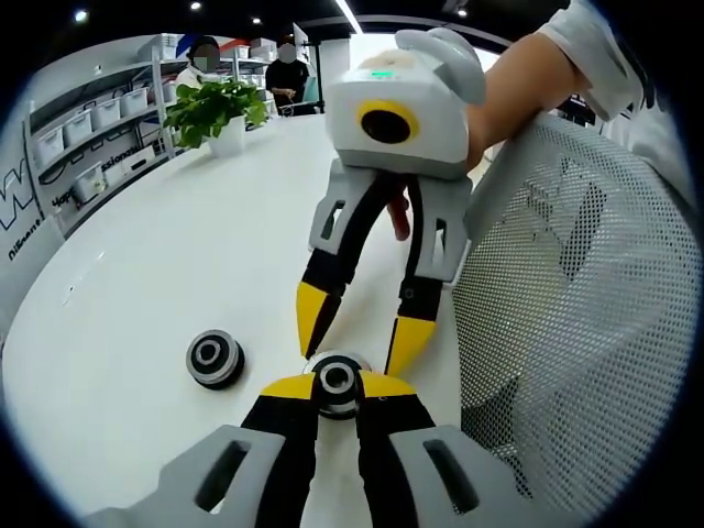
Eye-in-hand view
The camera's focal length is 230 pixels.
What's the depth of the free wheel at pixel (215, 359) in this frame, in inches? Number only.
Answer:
5.0
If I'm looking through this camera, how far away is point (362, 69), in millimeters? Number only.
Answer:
77
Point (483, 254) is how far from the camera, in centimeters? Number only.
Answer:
21.3
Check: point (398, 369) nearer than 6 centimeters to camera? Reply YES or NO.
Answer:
NO.
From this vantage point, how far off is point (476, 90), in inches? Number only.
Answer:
3.0
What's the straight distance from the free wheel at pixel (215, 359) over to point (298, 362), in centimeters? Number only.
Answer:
5.8
